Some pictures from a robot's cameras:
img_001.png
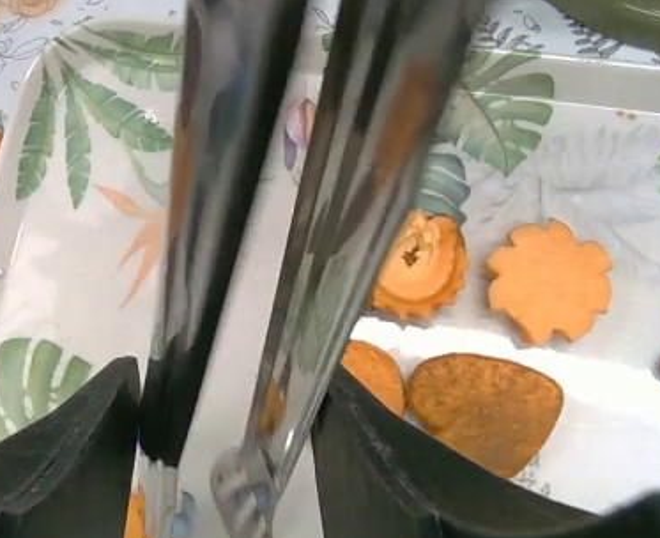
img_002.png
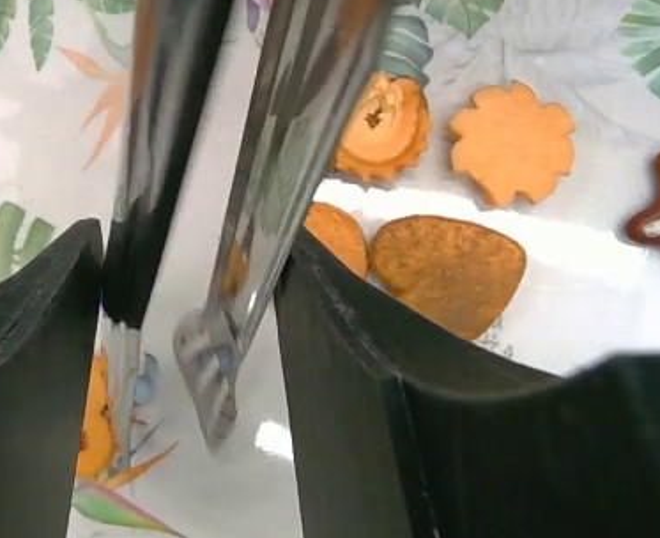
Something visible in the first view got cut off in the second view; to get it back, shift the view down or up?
up

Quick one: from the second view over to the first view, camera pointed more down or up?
up

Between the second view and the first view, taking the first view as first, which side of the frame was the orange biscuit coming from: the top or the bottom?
the bottom

